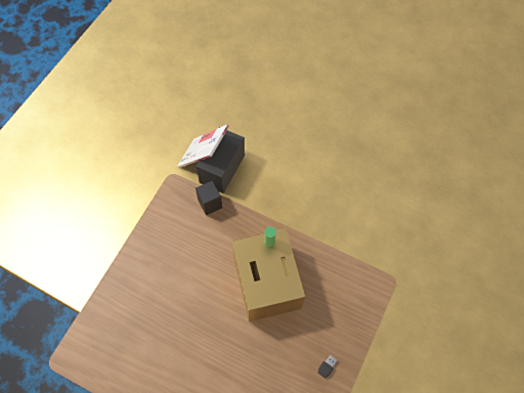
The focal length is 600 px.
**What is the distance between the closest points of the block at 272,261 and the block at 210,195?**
0.078 m

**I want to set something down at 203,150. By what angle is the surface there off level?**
54°

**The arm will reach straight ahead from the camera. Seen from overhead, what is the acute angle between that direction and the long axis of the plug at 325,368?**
35°

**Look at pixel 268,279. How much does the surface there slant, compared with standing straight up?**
90°

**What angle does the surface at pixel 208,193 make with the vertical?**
89°

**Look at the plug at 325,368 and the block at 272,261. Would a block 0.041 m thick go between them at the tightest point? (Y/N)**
Y

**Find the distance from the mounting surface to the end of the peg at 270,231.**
0.037 m

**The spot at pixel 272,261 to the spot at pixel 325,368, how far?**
0.163 m

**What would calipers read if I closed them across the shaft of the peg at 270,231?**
0.015 m

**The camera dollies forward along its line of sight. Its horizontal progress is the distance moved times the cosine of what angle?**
65°

